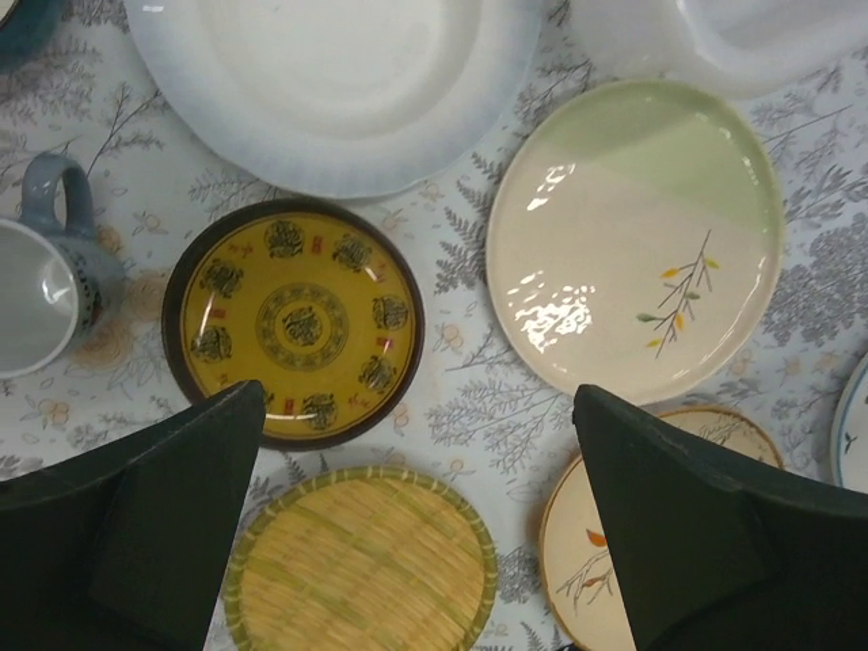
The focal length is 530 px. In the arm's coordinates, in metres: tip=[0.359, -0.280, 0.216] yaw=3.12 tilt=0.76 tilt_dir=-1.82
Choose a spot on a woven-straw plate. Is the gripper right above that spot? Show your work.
Woven-straw plate: at (372, 556)
Spot straight below the gripper: (359, 318)
Offset right in the picture ≈ 0.008 m
Offset up in the picture ≈ -0.163 m
Picture right, in the arm's axes = (cos(yaw), sin(yaw)) = (cos(3.12), sin(3.12)) = (-1.000, 0.022)
Picture up, in the arm's axes = (-sin(yaw), cos(yaw)) = (-0.022, -1.000)
Move = offset right × picture right + offset up × picture up = 0.008 × (-1.000, 0.022) + (-0.163) × (-0.022, -1.000) = (-0.004, 0.163) m
New position = tip + move = (0.359, -0.280) + (-0.004, 0.163) = (0.355, -0.117) m
Length of the move = √((-0.004)² + 0.163²) = 0.163 m
Lined up (within 0.02 m)? 0.163 ≥ 0.02, so no
